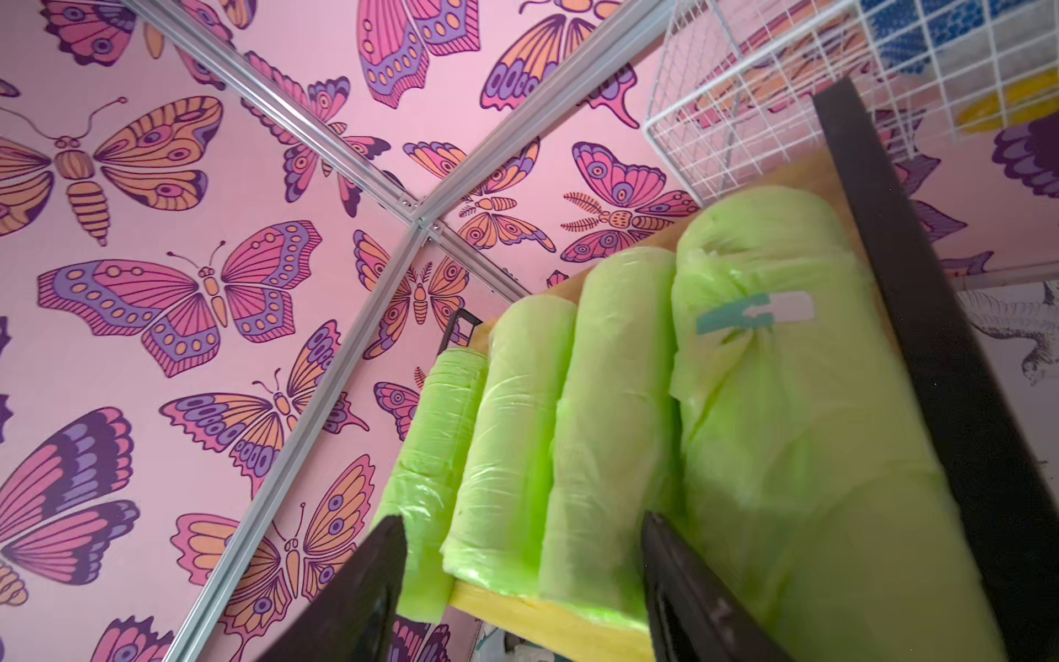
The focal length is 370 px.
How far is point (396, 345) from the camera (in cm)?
64.0
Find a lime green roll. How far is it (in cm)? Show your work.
Position in the image: (615, 417)
Endpoints: (597, 616), (636, 248)
Size in pixels = sqrt((636 - 597)**2 + (616 - 248)**2) = 370 px
Actual size ~ 11.4 cm
Depth = focal length * actual size / size in pixels = 370 * 11.4 / 370 = 11.4 cm
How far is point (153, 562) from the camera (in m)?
0.448
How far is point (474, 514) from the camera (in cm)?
14.1
